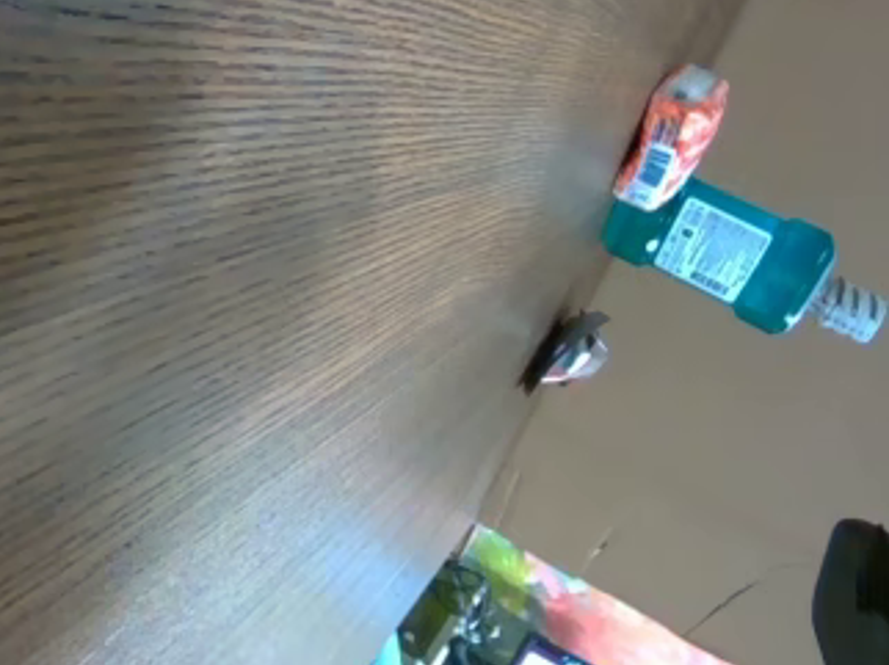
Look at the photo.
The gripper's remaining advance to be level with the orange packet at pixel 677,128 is 0.372 m.
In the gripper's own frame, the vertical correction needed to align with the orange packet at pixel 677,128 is 0.073 m down.
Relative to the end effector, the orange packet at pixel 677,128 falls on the right.
